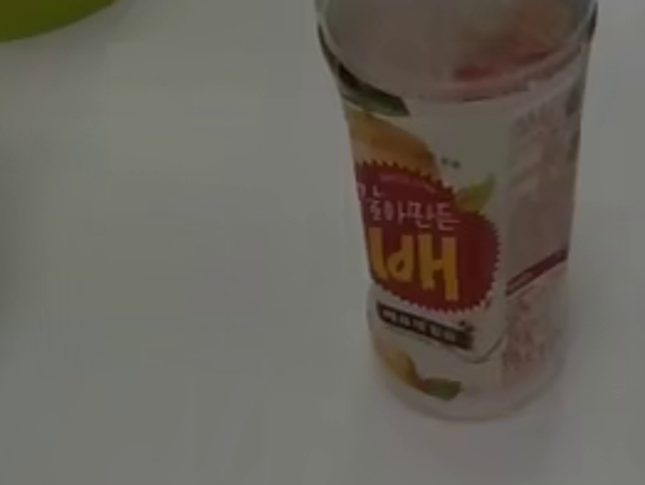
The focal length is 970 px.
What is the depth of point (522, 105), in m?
0.225
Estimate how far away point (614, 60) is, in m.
0.427
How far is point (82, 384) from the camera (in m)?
0.357
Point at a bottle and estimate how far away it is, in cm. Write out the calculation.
Position in the image: (453, 53)
Edge pixels: (320, 43), (591, 43)
Span in the image = 591 - 320 = 271 px
Physical span ≈ 6.4 cm
Depth = focal length * physical span / span in the image = 970 * 6.4 / 271 = 22.9 cm
